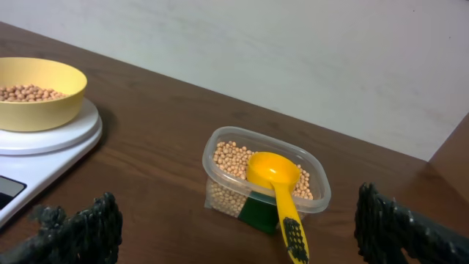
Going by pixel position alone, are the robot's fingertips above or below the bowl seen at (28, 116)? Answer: below
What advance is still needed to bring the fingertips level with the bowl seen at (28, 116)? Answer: 6.1 inches
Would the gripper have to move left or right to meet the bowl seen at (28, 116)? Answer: left
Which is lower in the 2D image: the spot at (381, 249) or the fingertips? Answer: the spot at (381, 249)
